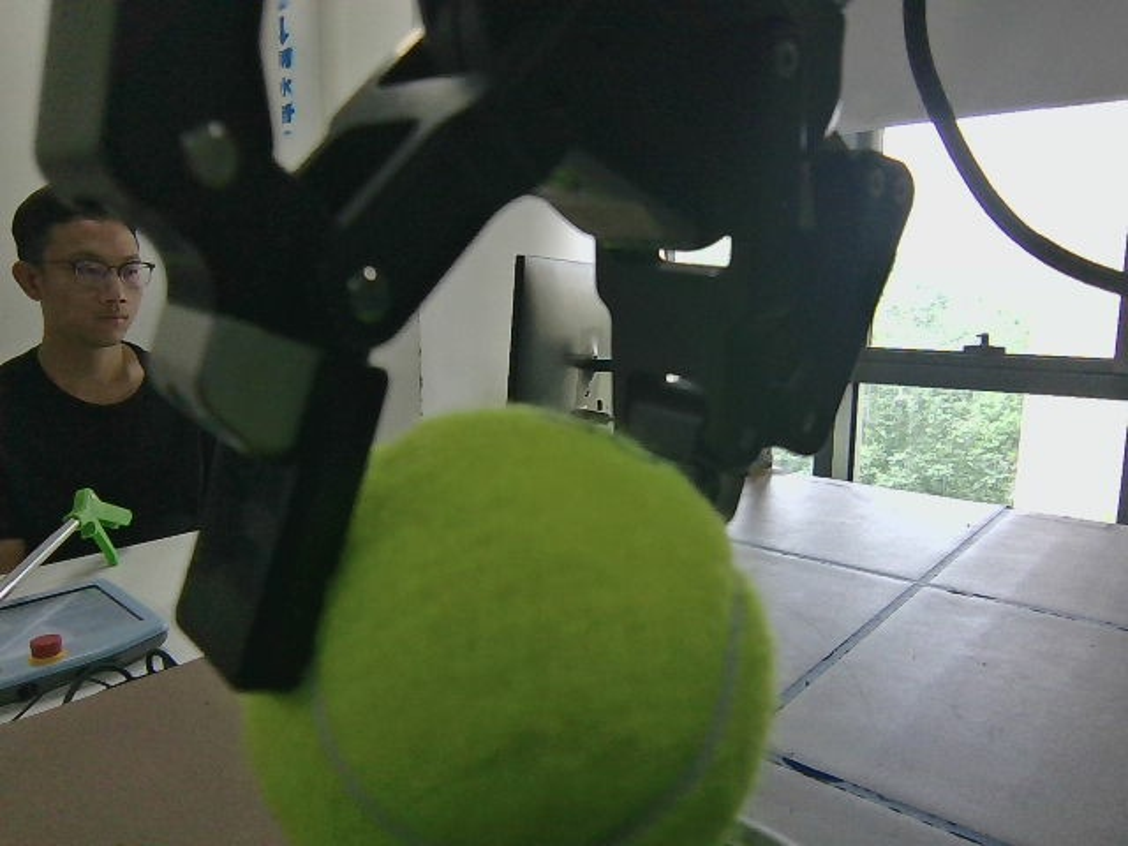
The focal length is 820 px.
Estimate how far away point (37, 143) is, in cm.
9.6
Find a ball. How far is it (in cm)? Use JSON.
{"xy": [538, 670], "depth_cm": 11.5}
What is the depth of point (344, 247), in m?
0.10
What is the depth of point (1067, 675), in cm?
65.6
